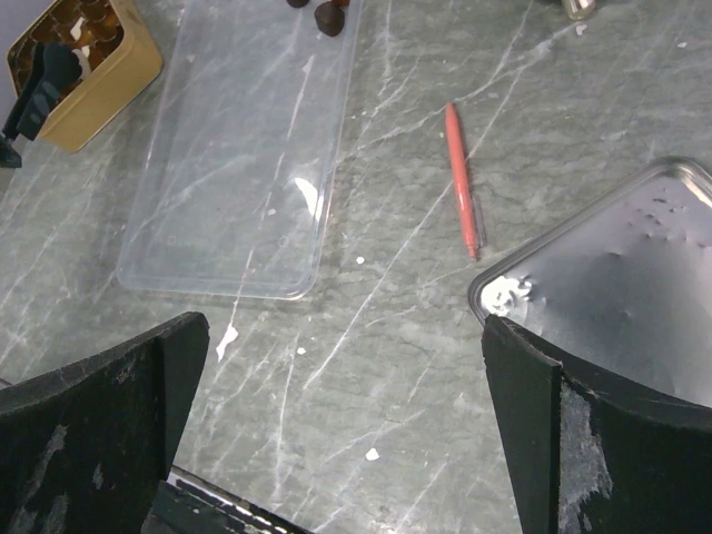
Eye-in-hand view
How far away from the fingertips is the small brown chocolate at pixel [328, 27] (cm)? Number only. 44.1
